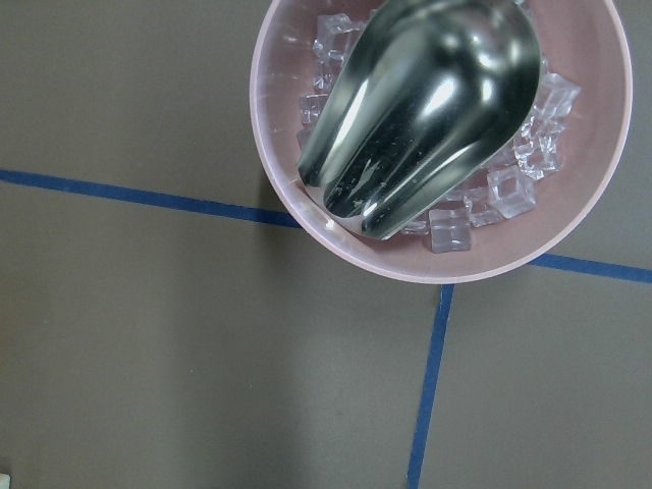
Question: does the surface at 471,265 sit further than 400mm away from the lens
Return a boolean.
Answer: False

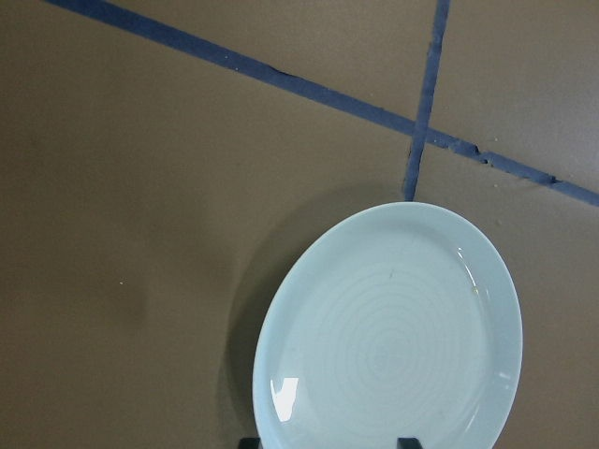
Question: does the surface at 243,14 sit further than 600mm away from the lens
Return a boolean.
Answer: False

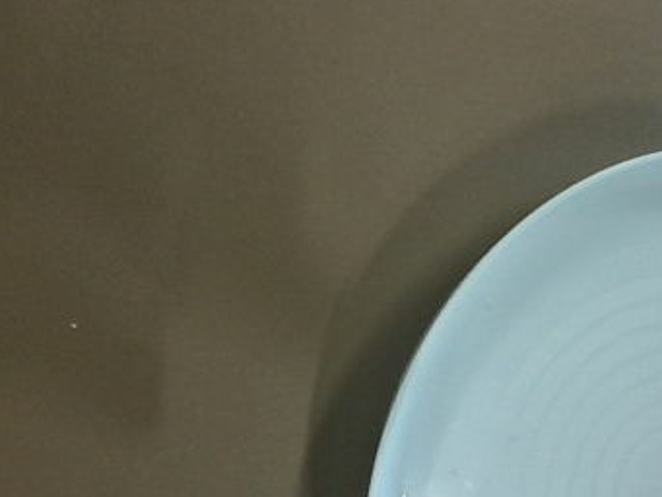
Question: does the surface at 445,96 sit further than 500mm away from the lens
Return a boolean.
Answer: False

